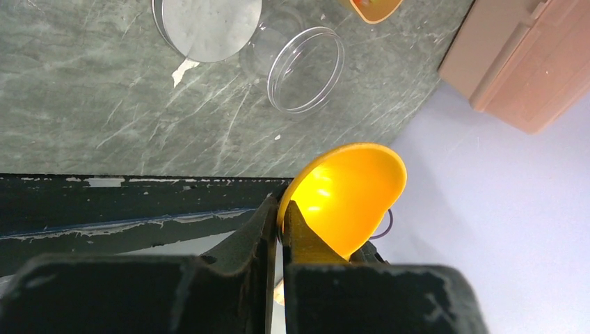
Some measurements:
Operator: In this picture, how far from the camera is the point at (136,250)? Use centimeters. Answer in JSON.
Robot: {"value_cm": 37.1}
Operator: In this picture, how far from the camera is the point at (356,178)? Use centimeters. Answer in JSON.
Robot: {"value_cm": 16.8}
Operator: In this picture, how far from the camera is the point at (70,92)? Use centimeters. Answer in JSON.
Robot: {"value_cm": 20.9}
